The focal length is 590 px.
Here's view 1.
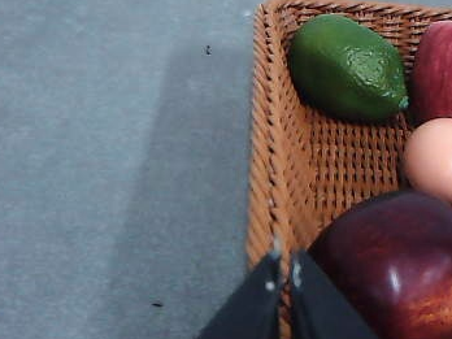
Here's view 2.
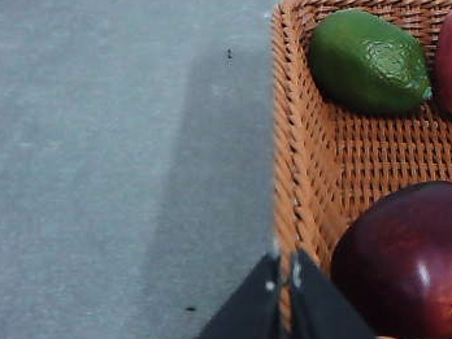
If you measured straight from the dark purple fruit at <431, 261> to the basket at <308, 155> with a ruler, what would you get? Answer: 78 mm
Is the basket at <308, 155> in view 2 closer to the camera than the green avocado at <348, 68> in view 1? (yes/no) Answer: yes
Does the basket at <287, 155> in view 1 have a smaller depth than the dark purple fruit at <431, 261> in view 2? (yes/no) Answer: no
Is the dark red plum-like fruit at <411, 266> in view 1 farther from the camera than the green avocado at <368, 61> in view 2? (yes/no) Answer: no
